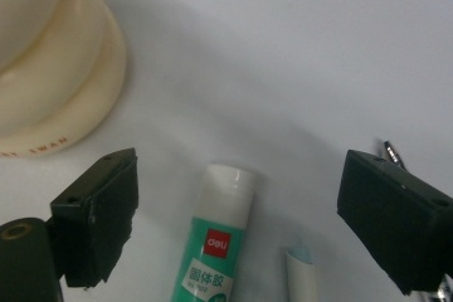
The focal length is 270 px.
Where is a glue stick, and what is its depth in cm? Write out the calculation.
Position in the image: (204, 279)
Edges: (191, 231), (241, 244)
Apparent span = √((241 − 191)² + (244 − 231)²) = 52 px
Real span ≈ 2.3 cm
Distance = focal length × real span / apparent span = 270 × 2.3 / 52 = 11.9 cm
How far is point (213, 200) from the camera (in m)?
0.127
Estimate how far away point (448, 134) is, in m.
0.152
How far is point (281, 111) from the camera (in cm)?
15.6
